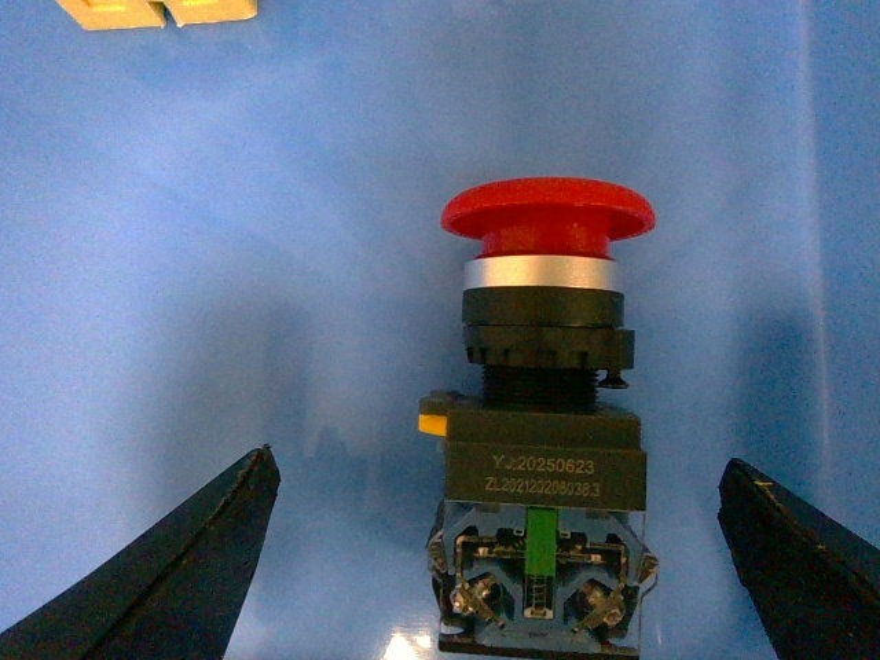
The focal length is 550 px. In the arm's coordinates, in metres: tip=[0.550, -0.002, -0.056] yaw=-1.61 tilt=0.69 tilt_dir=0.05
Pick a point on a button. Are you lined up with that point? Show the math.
Button: at (547, 344)
Where the gripper would land if lowered straight down: (488, 453)
Offset right in the image ≈ 0.008 m
Offset up in the image ≈ 0.017 m
Image right, in the arm's axes = (cos(yaw), sin(yaw)) = (cos(-1.61), sin(-1.61)) = (-0.039, -0.999)
Image up, in the arm's axes = (-sin(yaw), cos(yaw)) = (0.999, -0.039)
Move = offset right × image right + offset up × image up = 0.008 × (-0.039, -0.999) + 0.017 × (0.999, -0.039) = (0.017, -0.009) m
Target = tip + move = (0.550, -0.002) + (0.017, -0.009) = (0.567, -0.011) m
Length of the move = √(0.017² + (-0.009)²) = 0.019 m
Lined up (within 0.02 m)? 0.019 < 0.02, so yes
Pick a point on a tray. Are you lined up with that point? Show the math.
Tray: at (208, 274)
Where the gripper would land if lowered straight down: (488, 453)
Offset right in the image ≈ -0.065 m
Offset up in the image ≈ 0.038 m
Image right, in the arm's axes = (cos(yaw), sin(yaw)) = (cos(-1.61), sin(-1.61)) = (-0.039, -0.999)
Image up, in the arm's axes = (-sin(yaw), cos(yaw)) = (0.999, -0.039)
Move = offset right × image right + offset up × image up = -0.065 × (-0.039, -0.999) + 0.038 × (0.999, -0.039) = (0.040, 0.063) m
Target = tip + move = (0.550, -0.002) + (0.040, 0.063) = (0.590, 0.061) m
Length of the move = √(0.040² + 0.063²) = 0.075 m
Lined up (within 0.02 m)? 0.075 ≥ 0.02, so no
